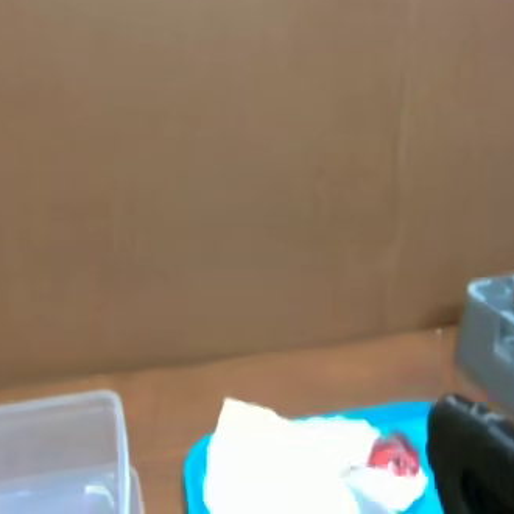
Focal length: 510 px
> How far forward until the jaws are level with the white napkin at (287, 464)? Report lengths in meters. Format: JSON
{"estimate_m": 0.27}
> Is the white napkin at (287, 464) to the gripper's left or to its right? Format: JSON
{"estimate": "right"}
